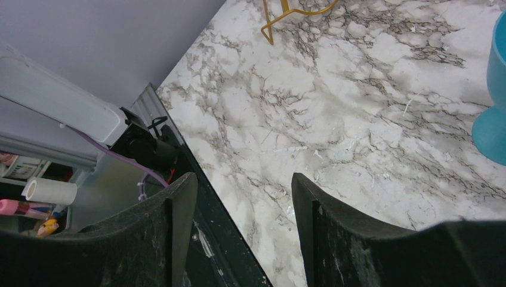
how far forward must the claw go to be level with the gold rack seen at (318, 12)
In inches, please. about 16.1 in
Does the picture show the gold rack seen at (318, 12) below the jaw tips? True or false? false
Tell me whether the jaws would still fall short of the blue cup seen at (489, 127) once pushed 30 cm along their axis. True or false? false
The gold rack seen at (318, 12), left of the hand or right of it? right
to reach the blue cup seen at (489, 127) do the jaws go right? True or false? true
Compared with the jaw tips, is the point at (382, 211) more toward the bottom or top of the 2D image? bottom
